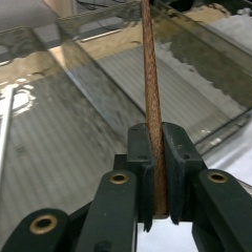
farther from camera: point x=156, y=215 than point x=141, y=67? Return a boolean. false
farther from camera: point x=59, y=113 than point x=241, y=41? Return a boolean. false
farther from camera: point x=13, y=77 than point x=183, y=156? Return a boolean. true
What's the camera's distance to point x=206, y=214? Round it. approx. 6 cm
How far apart, point to point, are point x=206, y=214 and point x=156, y=215? Round it. approx. 2 cm
Point x=59, y=113 and point x=13, y=77: distance? Round it. approx. 10 cm
Work out how far point x=183, y=156 is from point x=241, y=41. Round it. approx. 46 cm
